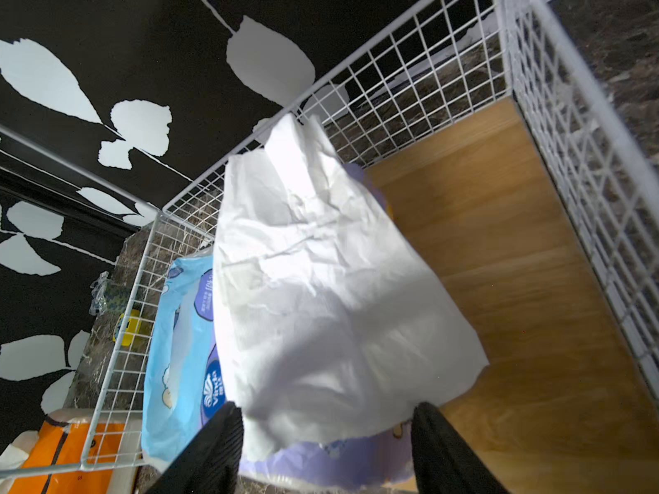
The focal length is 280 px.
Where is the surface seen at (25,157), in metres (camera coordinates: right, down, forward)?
(-0.495, -0.135, 0.444)

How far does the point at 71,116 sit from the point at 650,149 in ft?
1.812

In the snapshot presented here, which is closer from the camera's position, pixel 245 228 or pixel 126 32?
pixel 245 228

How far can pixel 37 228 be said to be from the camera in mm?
516

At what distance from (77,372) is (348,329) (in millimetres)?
635

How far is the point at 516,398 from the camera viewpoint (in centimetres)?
11.9

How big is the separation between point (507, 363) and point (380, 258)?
7.6 centimetres

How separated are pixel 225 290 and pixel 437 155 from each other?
15.6 centimetres

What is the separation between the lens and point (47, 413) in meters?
0.483

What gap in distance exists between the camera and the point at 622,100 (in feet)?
0.485

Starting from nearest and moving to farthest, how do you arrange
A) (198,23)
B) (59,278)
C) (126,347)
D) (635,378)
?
(635,378)
(198,23)
(126,347)
(59,278)

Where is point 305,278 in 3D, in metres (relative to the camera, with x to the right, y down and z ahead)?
(-0.010, 0.012, 0.113)

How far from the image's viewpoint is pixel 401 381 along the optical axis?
3.79 inches

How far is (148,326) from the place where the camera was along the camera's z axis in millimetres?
385

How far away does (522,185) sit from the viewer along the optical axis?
151 mm

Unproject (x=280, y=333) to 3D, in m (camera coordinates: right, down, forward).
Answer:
(-0.019, 0.031, 0.104)

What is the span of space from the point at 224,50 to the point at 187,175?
23.1 cm

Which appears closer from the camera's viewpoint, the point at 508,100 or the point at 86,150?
the point at 508,100

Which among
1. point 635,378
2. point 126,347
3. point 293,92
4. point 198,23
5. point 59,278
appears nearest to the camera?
point 635,378

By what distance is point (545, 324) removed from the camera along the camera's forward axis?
12.3cm

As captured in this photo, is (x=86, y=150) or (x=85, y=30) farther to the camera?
(x=86, y=150)

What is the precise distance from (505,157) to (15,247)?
0.747 m

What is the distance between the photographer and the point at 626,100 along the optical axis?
14.7 cm
